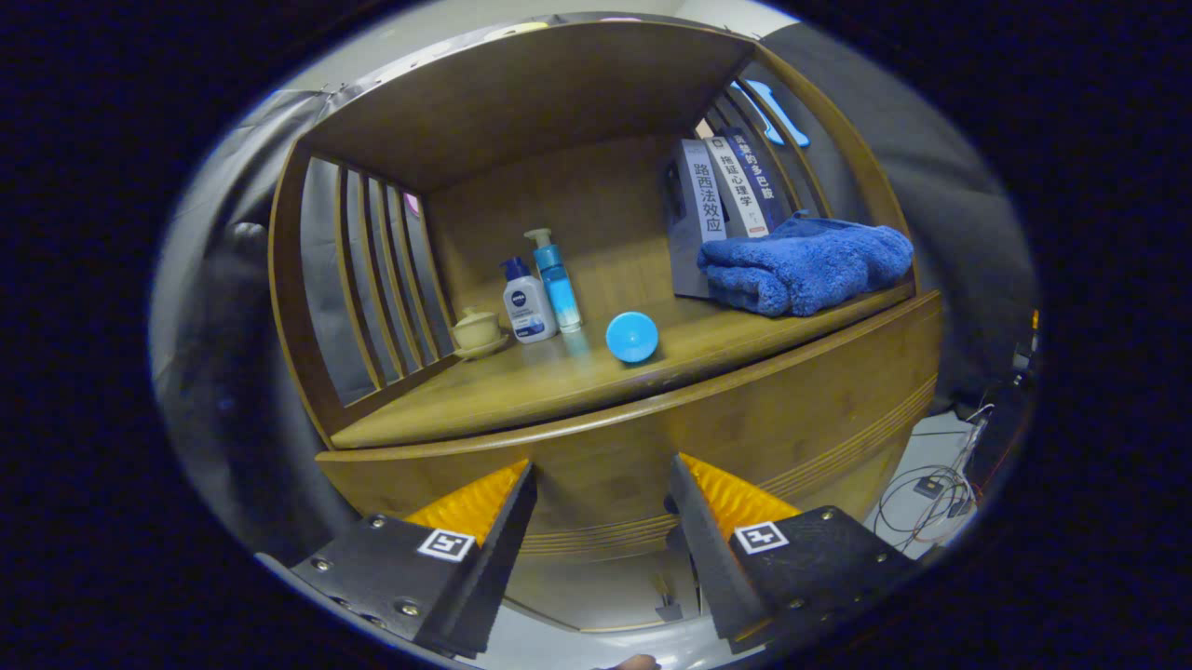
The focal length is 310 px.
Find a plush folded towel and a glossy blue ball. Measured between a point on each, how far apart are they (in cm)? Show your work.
Plush folded towel: at (805, 263), depth ≈ 16.6 cm
Glossy blue ball: at (632, 337), depth ≈ 17.9 cm
Difference in the image plane ≈ 13.3 cm
Depth difference = 17.9 - 16.6 = 1.3 cm
Total distance = sqrt(difference in the image plane^2 + depth difference^2) = sqrt(13.3^2 + 1.3^2) = 13.4 cm
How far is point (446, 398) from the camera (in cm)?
22.4
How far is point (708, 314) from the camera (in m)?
0.279
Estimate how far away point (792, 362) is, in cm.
14.5
